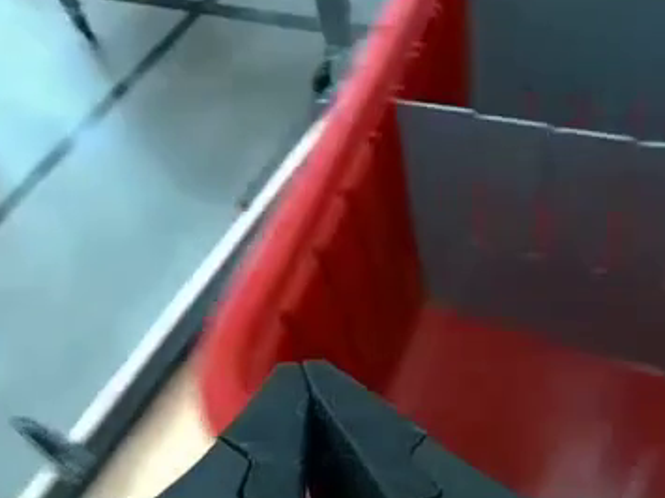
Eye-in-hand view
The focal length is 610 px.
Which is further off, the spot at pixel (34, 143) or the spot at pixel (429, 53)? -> The spot at pixel (34, 143).
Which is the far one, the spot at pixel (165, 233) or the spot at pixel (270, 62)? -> The spot at pixel (270, 62).
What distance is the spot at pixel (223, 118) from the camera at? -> About 1.99 metres.
